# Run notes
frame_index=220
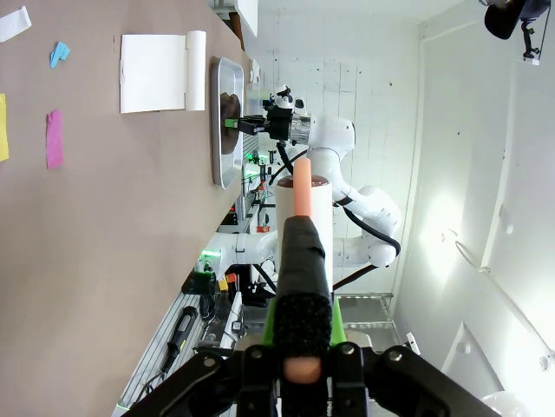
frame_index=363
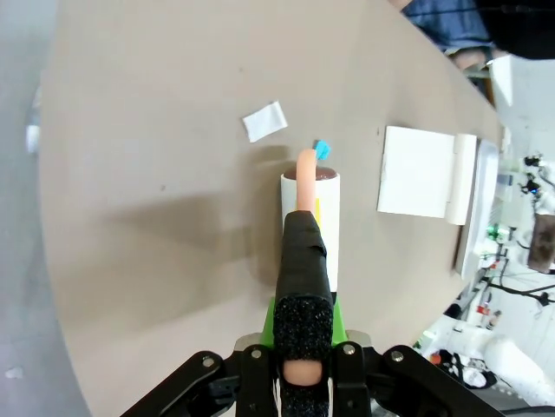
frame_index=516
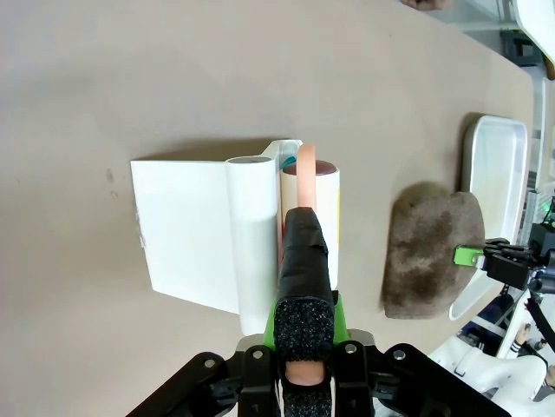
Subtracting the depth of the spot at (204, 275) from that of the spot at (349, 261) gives 0.14 m.
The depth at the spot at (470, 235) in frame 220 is 2.48 m.
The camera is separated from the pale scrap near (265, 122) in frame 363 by 0.23 m.
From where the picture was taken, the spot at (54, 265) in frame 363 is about 0.15 m away.
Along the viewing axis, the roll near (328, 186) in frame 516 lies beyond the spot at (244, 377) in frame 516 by 0.13 m.
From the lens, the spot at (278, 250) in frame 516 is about 0.17 m away.
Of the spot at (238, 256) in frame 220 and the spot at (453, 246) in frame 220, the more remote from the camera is the spot at (453, 246) in frame 220.
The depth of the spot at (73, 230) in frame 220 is 0.27 m.
